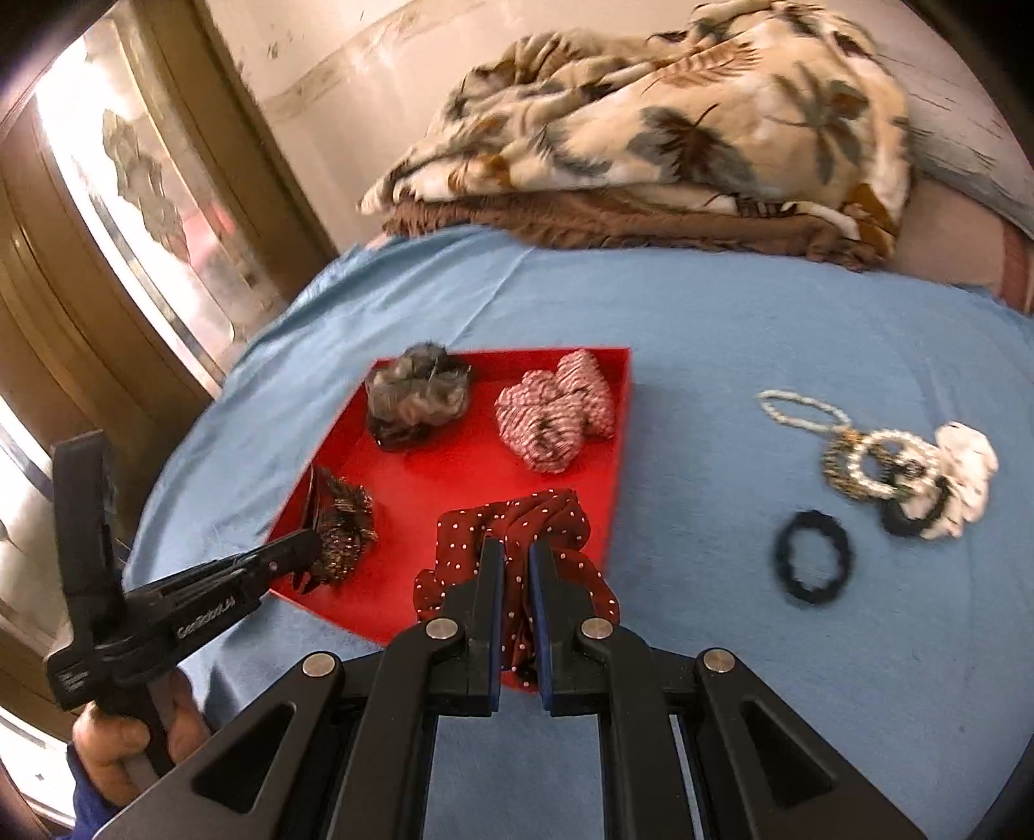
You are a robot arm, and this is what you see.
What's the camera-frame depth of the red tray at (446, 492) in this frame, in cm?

The depth is 28.4 centimetres.

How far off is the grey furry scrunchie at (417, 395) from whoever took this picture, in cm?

29.0 centimetres.

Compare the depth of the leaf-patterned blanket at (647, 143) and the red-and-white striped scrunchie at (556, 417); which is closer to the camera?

The red-and-white striped scrunchie is closest.

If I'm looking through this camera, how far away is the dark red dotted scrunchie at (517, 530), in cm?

Depth: 13.7 centimetres.

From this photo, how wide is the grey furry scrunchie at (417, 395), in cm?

9.0 centimetres wide.

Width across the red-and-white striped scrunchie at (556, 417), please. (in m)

It's about 0.084 metres across.

